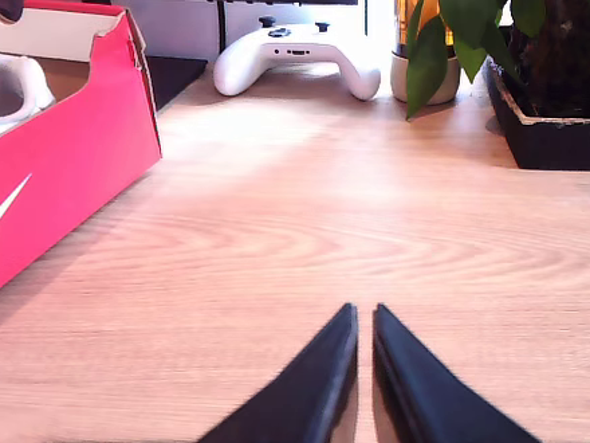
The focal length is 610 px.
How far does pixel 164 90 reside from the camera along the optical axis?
1.891 ft

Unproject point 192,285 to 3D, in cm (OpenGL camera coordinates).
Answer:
(-5.7, -3.5, -35.1)

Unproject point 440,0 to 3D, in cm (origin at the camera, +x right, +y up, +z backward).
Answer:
(9.9, 15.2, -40.6)

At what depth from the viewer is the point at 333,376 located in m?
0.098

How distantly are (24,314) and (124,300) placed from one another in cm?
5.0

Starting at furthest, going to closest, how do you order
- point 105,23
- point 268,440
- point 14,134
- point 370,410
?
point 105,23
point 14,134
point 370,410
point 268,440

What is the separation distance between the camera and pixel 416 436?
3.23 inches

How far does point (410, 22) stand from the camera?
1.613ft

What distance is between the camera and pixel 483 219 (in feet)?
1.261

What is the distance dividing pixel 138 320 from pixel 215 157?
17.6 centimetres

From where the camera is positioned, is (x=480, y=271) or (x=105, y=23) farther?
(x=105, y=23)

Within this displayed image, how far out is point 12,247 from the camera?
34.6 centimetres

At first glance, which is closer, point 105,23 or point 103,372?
point 103,372

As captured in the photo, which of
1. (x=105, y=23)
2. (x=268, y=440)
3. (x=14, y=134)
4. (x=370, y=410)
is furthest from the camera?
(x=105, y=23)

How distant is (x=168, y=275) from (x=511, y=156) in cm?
26.6

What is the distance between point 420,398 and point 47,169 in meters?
0.313

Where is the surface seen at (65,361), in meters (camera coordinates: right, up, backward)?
(-0.110, -0.067, -0.311)

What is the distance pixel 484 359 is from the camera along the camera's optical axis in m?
0.290

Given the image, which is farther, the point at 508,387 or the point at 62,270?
the point at 62,270

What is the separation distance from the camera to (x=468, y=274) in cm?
34.2

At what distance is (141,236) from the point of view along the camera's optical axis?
0.393 meters

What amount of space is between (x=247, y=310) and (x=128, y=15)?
205 millimetres

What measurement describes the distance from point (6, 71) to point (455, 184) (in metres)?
0.295
